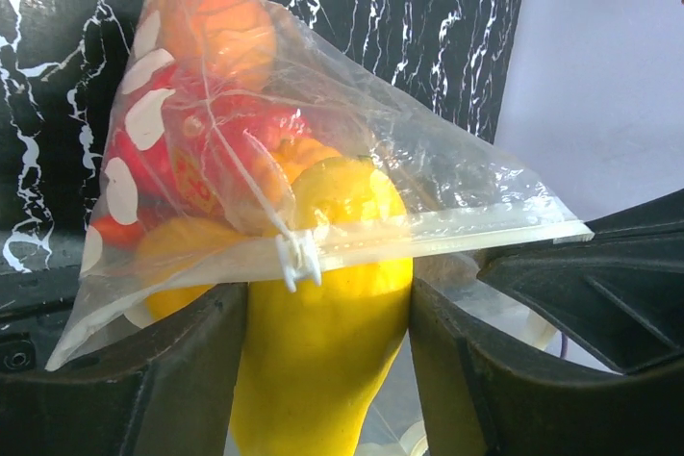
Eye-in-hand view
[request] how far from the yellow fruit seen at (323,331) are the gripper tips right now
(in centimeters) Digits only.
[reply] 3
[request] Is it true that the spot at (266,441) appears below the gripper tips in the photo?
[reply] yes
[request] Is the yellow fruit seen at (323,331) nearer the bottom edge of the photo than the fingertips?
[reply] yes
